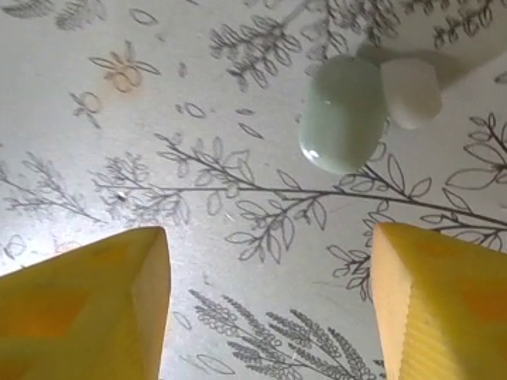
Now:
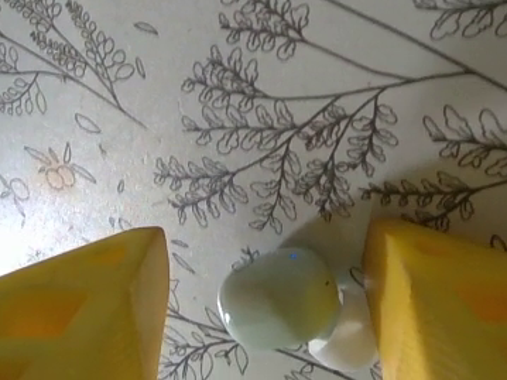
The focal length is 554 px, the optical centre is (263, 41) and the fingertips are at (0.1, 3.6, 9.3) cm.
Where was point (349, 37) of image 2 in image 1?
out of view
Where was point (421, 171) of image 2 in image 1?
out of view
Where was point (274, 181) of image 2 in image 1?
[322, 21]
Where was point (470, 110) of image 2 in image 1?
out of view
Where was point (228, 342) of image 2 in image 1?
[305, 200]
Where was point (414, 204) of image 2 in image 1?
[456, 3]
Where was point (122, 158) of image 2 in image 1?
[180, 42]
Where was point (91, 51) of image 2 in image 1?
out of view
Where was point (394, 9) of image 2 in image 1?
out of view
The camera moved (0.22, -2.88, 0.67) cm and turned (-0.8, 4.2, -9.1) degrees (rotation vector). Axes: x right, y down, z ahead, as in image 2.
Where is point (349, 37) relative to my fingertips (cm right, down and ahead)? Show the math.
In image 1: out of view, so can't triangulate
Depth by eye ≈ 8.5 cm
Right of the camera = (x - centre x) · depth / focal length = (349 - 263) · 8.5 / 554 = 1.3 cm
Down from the camera = (y - centre y) · depth / focal length = (37 - 41) · 8.5 / 554 = -0.1 cm
From the fingertips = (right, down, depth) - fingertips = (1.3, -0.1, 8.5) - (0.1, 3.6, 9.3) = (1.2, -3.7, -0.8) cm
Would the fingertips close on that exact spot? no
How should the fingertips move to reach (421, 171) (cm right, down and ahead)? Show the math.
In image 1: out of view, so can't triangulate
Depth by eye ≈ 8.6 cm
Right of the camera = (x - centre x) · depth / focal length = (421 - 263) · 8.6 / 554 = 2.5 cm
Down from the camera = (y - centre y) · depth / focal length = (171 - 41) · 8.6 / 554 = 2.0 cm
From the fingertips = (right, down, depth) - fingertips = (2.5, 2.0, 8.6) - (0.1, 3.6, 9.3) = (2.4, -1.6, -0.7) cm
Would the fingertips close on that exact spot? maybe
